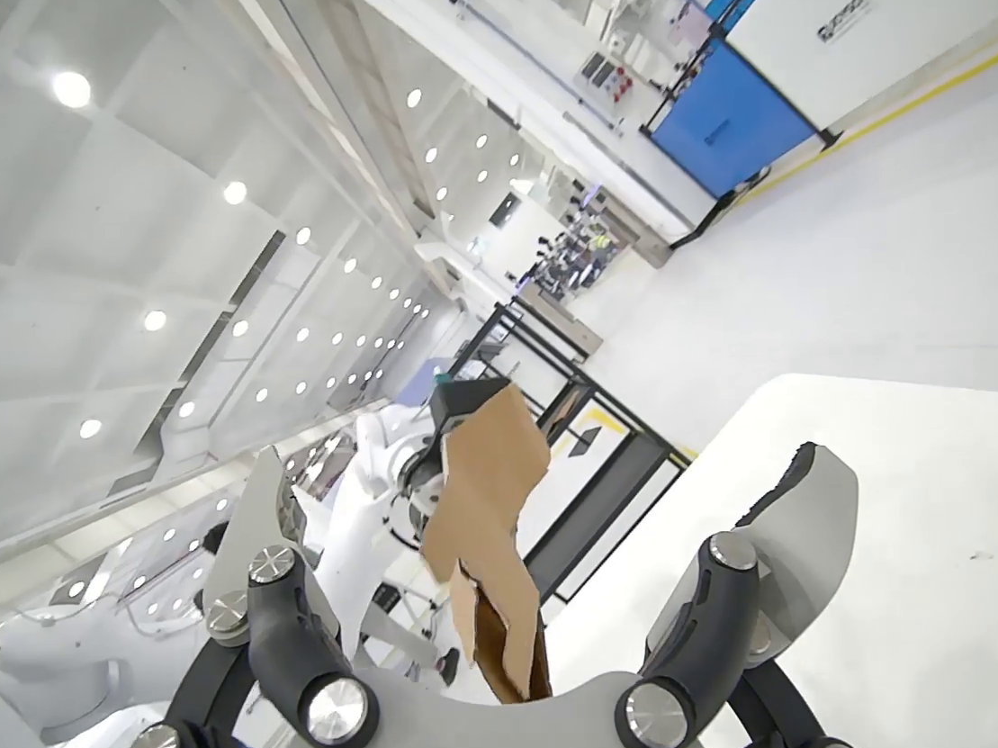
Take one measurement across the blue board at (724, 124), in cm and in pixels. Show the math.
Physical span ≈ 86.3 cm
Endpoints: (686, 89), (767, 164)
Span in pixels = sqrt((767 - 686)^2 + (164 - 89)^2) = 110 px
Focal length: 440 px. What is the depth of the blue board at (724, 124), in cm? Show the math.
Distance from the camera = focal length * physical span / span in pixels = 440 * 86.3 / 110 = 345.2 cm
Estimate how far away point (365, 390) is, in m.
6.465
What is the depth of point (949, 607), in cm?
27.2
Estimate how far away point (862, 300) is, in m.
1.681
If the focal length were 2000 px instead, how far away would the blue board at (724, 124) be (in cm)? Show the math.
Distance from the camera = focal length * physical span / span in pixels = 2000 * 86.3 / 110 = 1569.1 cm
